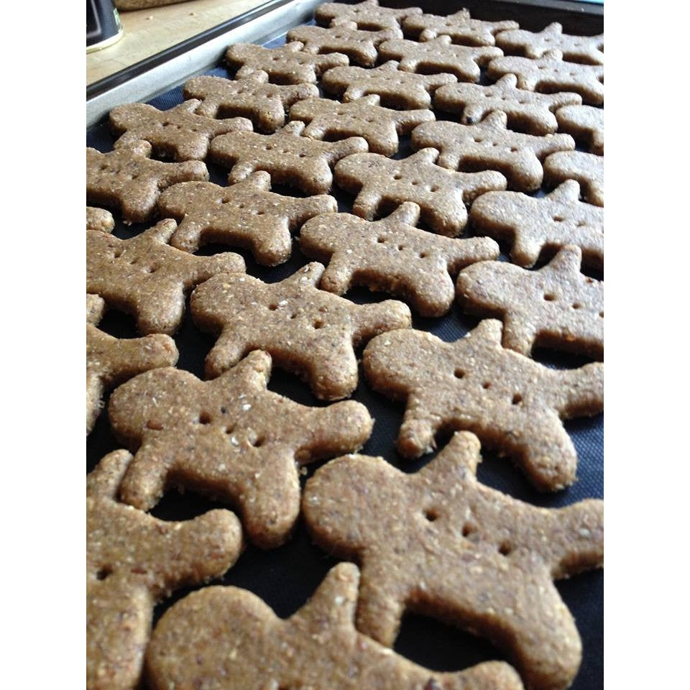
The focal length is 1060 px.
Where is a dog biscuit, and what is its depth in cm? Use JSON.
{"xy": [228, 441], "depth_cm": 27.6}
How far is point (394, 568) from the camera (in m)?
0.249
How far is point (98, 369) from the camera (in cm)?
29.9
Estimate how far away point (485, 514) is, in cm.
25.8
